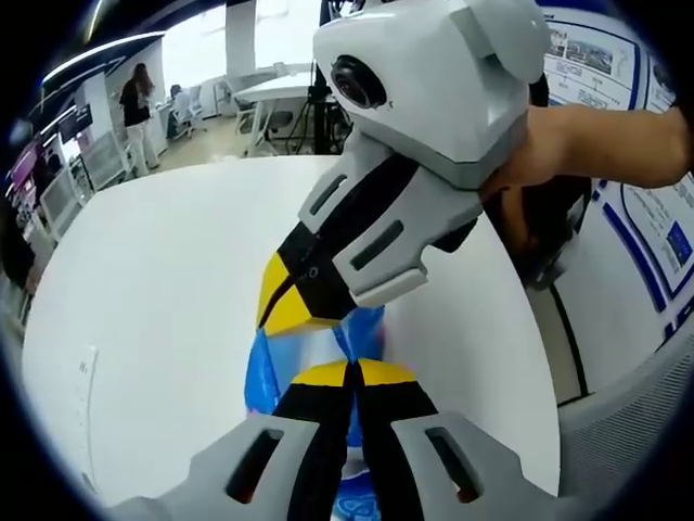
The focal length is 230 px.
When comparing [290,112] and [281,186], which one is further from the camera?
[290,112]

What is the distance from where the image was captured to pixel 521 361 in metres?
0.178

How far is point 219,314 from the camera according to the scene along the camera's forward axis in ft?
0.654

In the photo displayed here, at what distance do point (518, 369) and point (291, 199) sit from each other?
0.367m

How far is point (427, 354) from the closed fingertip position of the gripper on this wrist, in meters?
0.101

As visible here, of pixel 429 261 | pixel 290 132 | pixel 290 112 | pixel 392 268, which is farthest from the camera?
pixel 290 132

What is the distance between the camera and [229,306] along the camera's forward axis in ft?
0.675

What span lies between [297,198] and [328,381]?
0.945ft

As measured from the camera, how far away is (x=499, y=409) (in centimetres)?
14.8

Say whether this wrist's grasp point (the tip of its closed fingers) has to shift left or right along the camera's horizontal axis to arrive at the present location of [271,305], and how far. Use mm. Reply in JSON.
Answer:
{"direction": "left", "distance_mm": 44}

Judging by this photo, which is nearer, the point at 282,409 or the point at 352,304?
the point at 282,409

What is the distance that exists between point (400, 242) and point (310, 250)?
0.046 metres

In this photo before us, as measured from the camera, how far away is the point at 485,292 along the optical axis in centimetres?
23.6

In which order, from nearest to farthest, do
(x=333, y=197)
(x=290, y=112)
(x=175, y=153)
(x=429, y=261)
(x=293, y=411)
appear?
1. (x=293, y=411)
2. (x=333, y=197)
3. (x=429, y=261)
4. (x=290, y=112)
5. (x=175, y=153)

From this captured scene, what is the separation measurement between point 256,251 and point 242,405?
172mm

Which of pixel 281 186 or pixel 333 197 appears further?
pixel 281 186

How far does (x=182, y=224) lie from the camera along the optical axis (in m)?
0.280

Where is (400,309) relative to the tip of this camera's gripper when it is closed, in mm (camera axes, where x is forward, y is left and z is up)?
(94, -47, 0)

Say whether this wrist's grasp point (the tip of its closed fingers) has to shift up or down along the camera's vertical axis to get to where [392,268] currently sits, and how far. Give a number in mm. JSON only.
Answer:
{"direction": "up", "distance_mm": 47}

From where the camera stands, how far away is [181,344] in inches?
6.71

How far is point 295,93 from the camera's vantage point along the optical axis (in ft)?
4.425

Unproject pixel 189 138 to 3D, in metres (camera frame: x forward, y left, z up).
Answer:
(2.756, 2.845, 2.055)

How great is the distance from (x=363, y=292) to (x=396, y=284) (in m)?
0.014

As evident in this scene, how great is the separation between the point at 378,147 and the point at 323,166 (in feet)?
1.048

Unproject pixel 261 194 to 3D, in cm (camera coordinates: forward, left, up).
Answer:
(33.0, 14.6, 10.0)

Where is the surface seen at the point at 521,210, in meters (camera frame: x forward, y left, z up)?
(0.422, -0.385, 0.112)

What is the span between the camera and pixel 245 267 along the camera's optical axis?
239mm
